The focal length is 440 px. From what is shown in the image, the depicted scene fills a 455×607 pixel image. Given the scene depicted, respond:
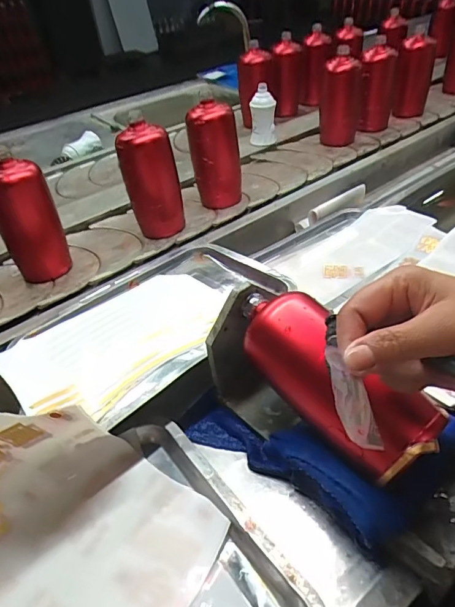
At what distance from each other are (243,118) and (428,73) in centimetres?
57.1

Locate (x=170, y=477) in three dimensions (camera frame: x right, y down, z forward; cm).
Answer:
(-5.2, 15.9, 39.9)

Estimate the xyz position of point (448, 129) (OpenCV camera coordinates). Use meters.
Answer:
(0.500, -0.395, 0.991)

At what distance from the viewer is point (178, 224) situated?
75.4 centimetres

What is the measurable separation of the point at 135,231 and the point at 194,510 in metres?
0.511

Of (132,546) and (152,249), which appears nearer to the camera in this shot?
(132,546)

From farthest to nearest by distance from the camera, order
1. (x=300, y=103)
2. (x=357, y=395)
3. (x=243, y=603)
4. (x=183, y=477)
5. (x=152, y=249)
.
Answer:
(x=300, y=103)
(x=152, y=249)
(x=183, y=477)
(x=243, y=603)
(x=357, y=395)

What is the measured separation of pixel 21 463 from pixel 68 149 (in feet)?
3.061

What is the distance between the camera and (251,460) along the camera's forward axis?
408 mm

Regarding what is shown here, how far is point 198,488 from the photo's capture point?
0.381 metres

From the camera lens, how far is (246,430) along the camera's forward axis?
43.2cm

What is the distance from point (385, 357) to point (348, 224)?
0.516 m

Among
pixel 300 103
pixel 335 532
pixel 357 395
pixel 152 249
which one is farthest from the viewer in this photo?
pixel 300 103

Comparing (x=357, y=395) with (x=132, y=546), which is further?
(x=132, y=546)

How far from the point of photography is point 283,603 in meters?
0.304

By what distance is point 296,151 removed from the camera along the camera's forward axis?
989 mm

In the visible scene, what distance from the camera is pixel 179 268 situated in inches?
23.59

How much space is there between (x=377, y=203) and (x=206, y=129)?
0.327m

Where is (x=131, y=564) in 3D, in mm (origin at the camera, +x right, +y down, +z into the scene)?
(-75, 205, 344)

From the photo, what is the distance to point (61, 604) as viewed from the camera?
0.325 m

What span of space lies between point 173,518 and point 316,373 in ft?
0.564

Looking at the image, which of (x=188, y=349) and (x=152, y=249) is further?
(x=152, y=249)

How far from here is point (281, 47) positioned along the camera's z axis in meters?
1.219
